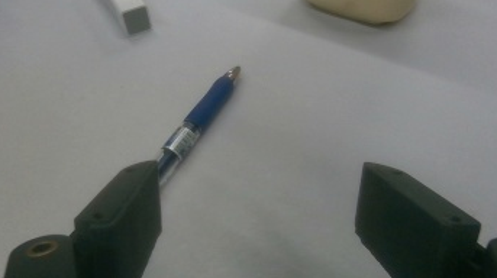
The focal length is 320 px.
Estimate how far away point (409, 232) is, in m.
0.07
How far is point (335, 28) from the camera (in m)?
0.23
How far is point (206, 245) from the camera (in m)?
0.14
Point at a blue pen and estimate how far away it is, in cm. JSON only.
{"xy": [177, 146], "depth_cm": 15.4}
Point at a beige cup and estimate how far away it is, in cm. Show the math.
Pixel: (370, 3)
Edge pixels: (313, 5), (413, 5)
Apparent span = 413 - 313 = 100 px
Physical span: about 6.7 cm
Depth = focal length * physical span / apparent span = 320 * 6.7 / 100 = 21.4 cm
